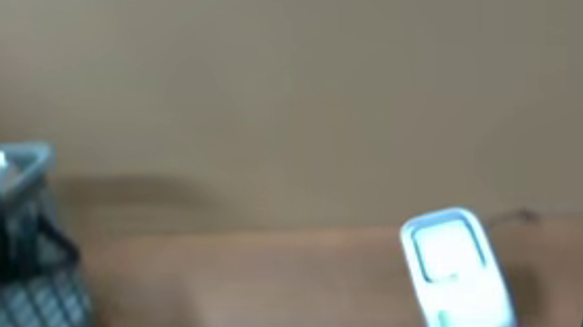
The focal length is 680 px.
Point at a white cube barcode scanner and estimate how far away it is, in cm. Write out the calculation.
Location: (447, 246)
Endpoints: (416, 294), (497, 267)
Size in pixels = sqrt((497 - 416)^2 + (294 - 267)^2) = 85 px
Physical size: about 9.3 cm
Distance = focal length * physical size / size in pixels = 680 * 9.3 / 85 = 74.4 cm
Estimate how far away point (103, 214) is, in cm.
121.4
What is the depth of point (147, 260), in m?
1.116
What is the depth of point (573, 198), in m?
0.844
